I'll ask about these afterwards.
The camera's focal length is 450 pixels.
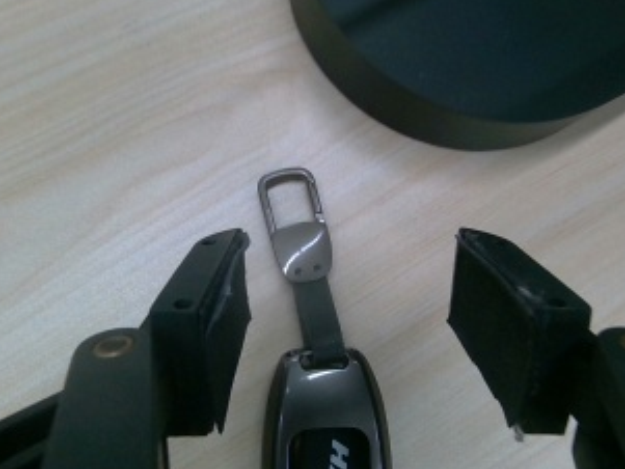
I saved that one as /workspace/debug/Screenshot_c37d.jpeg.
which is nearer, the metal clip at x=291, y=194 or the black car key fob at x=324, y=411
The black car key fob.
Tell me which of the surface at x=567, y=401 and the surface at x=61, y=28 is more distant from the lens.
The surface at x=61, y=28.
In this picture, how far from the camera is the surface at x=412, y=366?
0.164 meters.
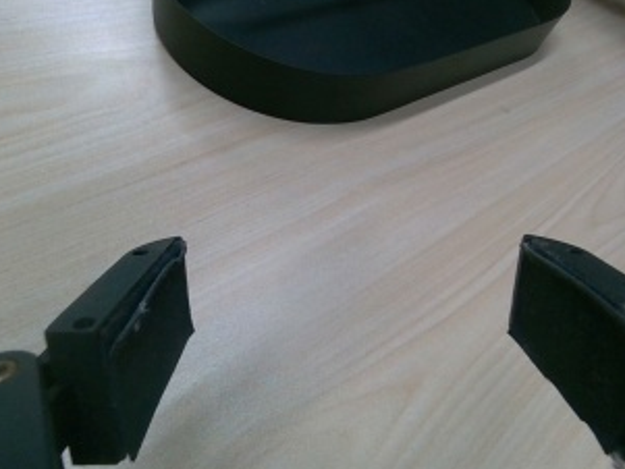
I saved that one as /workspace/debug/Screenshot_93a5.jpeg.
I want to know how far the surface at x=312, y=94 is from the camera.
0.200 meters.
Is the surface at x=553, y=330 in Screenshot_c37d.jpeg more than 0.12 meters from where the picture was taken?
No.
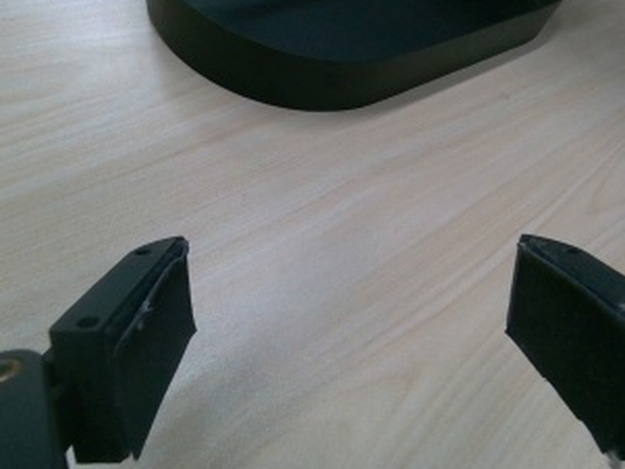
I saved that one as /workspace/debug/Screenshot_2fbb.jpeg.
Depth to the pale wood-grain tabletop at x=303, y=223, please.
0.179 meters.
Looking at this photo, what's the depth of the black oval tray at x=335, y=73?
0.196 meters.
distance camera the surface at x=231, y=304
0.154 meters.
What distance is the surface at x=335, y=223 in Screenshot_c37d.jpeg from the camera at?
0.169 meters.
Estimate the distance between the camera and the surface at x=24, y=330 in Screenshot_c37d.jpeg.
0.151 meters.
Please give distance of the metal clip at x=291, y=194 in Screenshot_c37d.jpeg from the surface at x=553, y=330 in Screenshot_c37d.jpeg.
0.112 meters.
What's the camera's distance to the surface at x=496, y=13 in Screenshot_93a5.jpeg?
0.327 meters.
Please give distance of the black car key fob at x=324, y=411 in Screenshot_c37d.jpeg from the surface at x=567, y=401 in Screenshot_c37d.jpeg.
0.079 meters.
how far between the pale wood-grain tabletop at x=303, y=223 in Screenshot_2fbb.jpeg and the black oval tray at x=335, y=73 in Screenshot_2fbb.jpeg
0.069 meters.
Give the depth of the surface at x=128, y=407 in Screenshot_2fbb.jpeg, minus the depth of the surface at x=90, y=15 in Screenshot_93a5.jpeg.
-0.149 meters.
